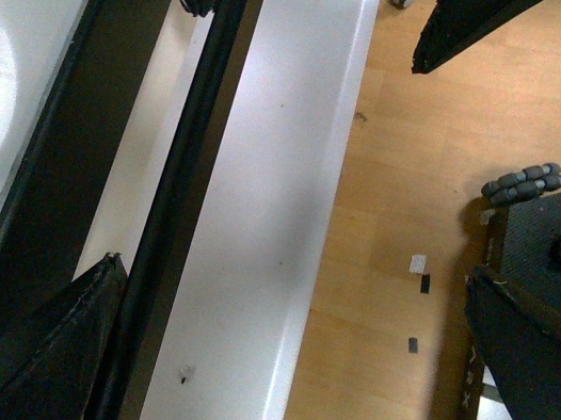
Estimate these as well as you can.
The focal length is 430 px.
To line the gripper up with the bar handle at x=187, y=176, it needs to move 2.3 cm left.
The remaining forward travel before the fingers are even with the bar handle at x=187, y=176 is 0.7 cm.
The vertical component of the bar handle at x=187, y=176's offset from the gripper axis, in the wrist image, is 1.9 cm up.
